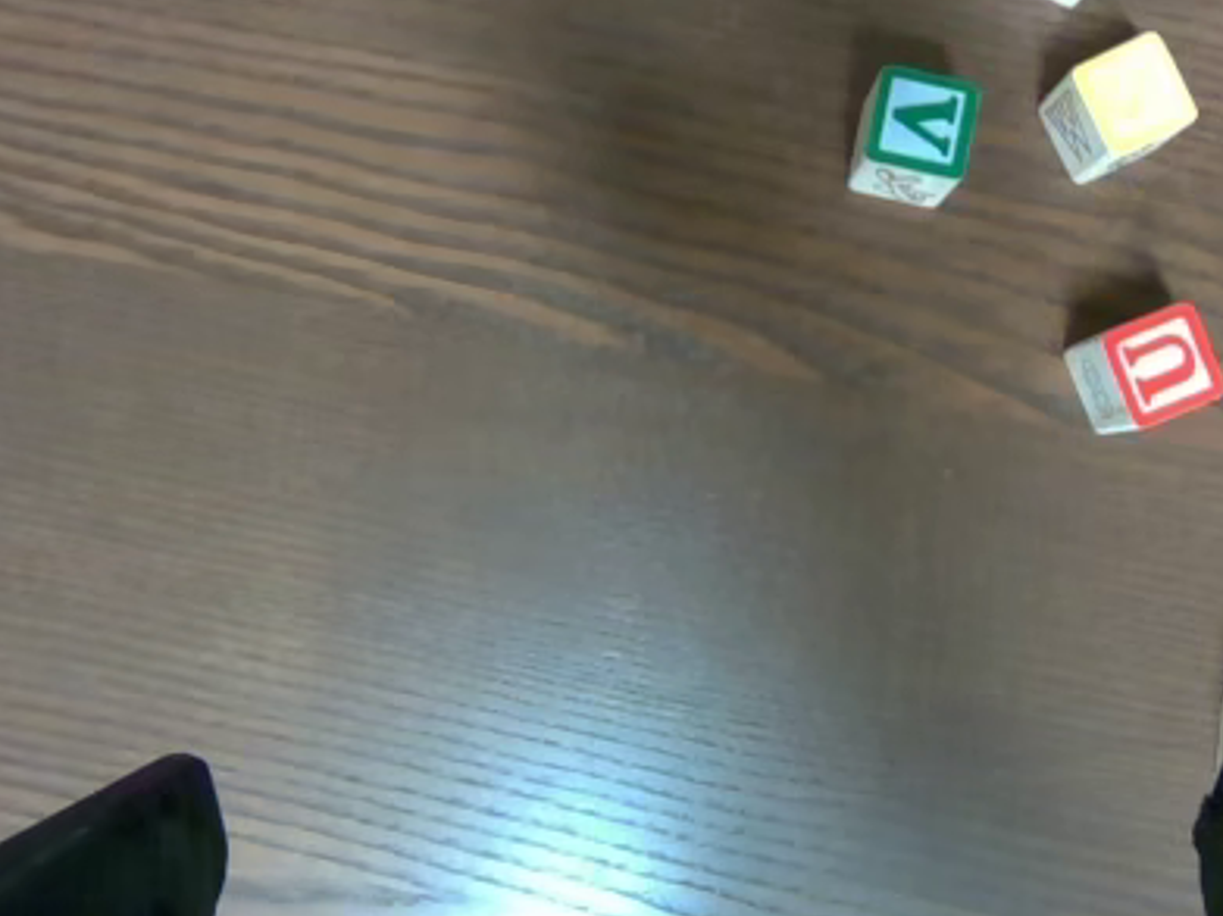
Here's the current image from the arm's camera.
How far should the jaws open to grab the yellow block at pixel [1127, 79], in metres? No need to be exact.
~0.03 m.

